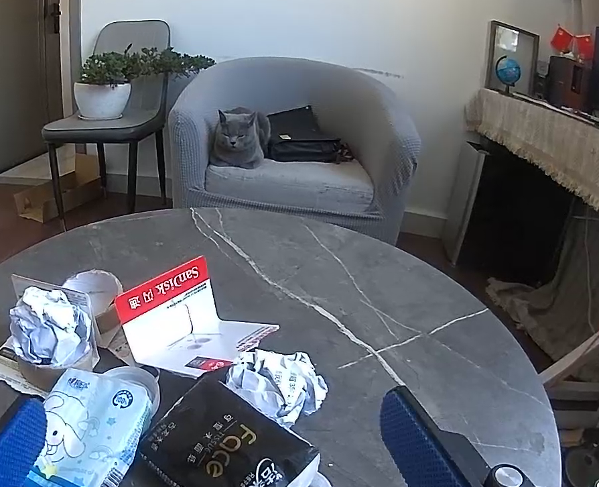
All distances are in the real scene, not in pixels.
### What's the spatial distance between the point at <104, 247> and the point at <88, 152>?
Approx. 170.1 centimeters.

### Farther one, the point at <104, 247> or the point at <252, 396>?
The point at <104, 247>.

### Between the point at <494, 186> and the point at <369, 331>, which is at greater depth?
The point at <494, 186>.

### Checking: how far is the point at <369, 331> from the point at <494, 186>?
Approx. 134.9 centimeters.

